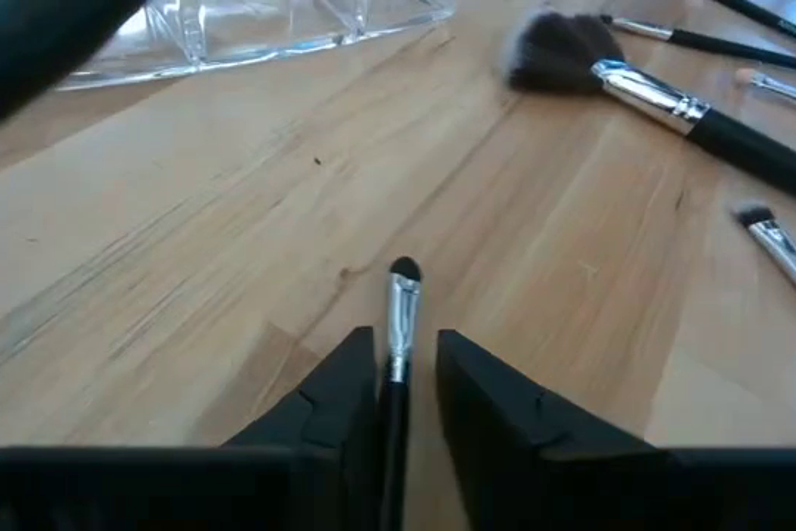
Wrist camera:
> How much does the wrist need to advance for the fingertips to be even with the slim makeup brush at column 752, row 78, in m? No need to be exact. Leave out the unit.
0.13
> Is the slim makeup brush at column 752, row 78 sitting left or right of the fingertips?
right
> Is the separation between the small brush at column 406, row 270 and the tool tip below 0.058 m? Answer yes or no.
Yes
